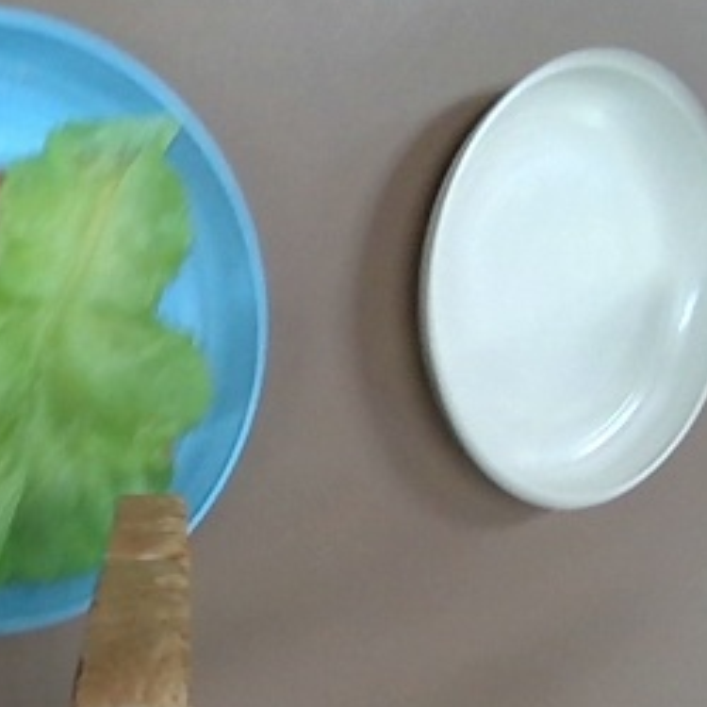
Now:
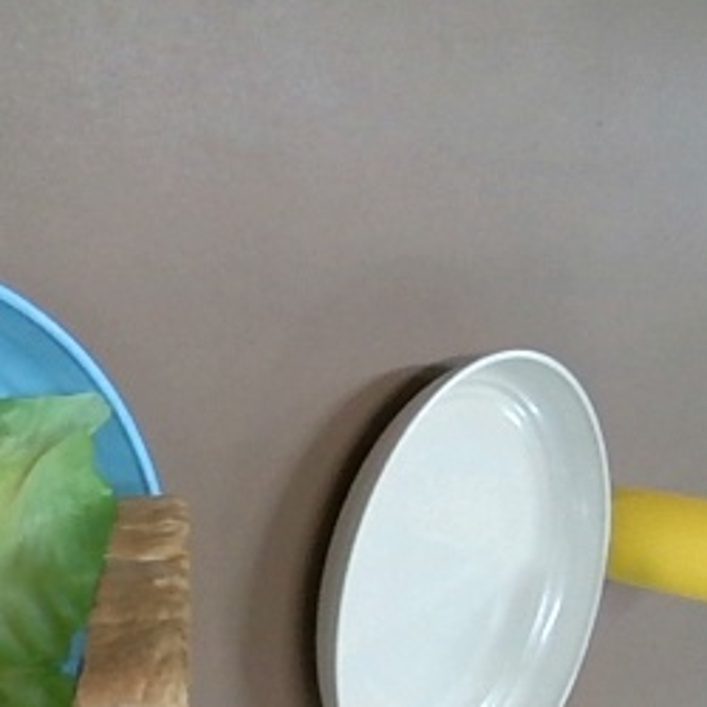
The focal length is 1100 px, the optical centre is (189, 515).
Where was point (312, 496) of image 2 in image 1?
[406, 209]
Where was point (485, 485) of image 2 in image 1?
[591, 193]
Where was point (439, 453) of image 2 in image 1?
[534, 164]
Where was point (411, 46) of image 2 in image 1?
out of view
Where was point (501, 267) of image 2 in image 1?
out of view
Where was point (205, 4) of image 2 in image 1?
out of view
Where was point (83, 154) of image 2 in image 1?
out of view
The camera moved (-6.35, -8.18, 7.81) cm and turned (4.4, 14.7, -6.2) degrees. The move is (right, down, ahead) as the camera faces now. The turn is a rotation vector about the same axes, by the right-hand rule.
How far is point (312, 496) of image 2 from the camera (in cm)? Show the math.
Same point in image 1: (406, 209)
Lens distortion: small
Without the rotation = (406, 209) rotated by (-4.4, -14.7, 6.2) degrees = (146, 313)
Disparity in y = 313 - 496 = -183 px
Pixels from centre = 313 - 515 = -202 px
Depth = (focal length * move down - pixels from centre * move ahead) / disparity = (1100 * (-8.18) - (-202) * 7.81) / (-183) = (-8998 - (-1577.62)) / (-183) = -7420.38 / (-183) = 40.5 cm
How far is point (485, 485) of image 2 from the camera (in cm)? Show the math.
Same point in image 1: (591, 193)
Lens distortion: small
Without the rotation = (591, 193) rotated by (-4.4, -14.7, 6.2) degrees = (314, 326)
Disparity in x = 314 - 485 = -171 px
Pixels from centre = 314 - 189 = 125 px
Depth = (focal length * move right - pixels from centre * move ahead) / disparity = (1100 * (-6.35) - 125 * 7.81) / (-171) = (-6985 - 976.25) / (-171) = -7961.25 / (-171) = 46.6 cm
